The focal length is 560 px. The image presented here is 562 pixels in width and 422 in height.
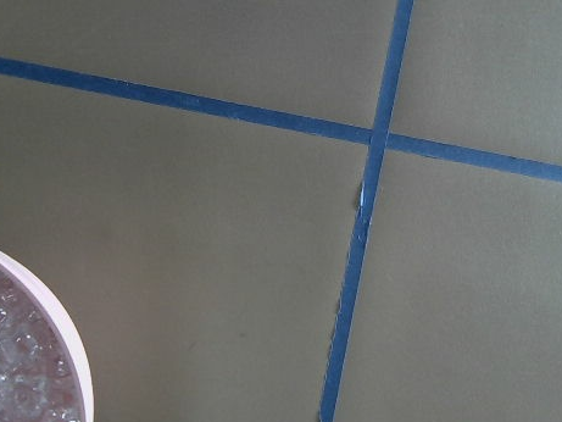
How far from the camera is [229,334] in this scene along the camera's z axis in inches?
14.14

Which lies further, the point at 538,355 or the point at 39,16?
the point at 538,355

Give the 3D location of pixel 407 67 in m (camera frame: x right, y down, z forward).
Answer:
(0.081, -0.092, 0.363)

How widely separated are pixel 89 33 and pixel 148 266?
0.489 feet

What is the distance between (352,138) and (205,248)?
4.62 inches

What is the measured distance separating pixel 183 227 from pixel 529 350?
0.241 m

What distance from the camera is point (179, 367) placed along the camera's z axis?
35.7 cm

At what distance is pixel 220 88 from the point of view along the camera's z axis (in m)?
0.356

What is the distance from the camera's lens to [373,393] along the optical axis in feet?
1.200

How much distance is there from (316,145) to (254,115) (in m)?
0.044

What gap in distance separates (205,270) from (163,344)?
5.4 centimetres

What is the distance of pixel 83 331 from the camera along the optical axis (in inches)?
13.90

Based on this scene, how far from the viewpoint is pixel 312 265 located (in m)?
0.362

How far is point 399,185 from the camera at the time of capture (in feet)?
1.196

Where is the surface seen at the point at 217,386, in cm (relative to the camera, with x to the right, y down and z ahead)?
(-4.1, 11.2, 35.9)

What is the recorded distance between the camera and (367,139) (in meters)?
0.363

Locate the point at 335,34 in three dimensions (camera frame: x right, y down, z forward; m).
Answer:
(0.035, -0.112, 0.360)

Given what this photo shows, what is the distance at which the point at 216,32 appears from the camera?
1.166ft

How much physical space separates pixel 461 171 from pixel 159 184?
0.194 metres
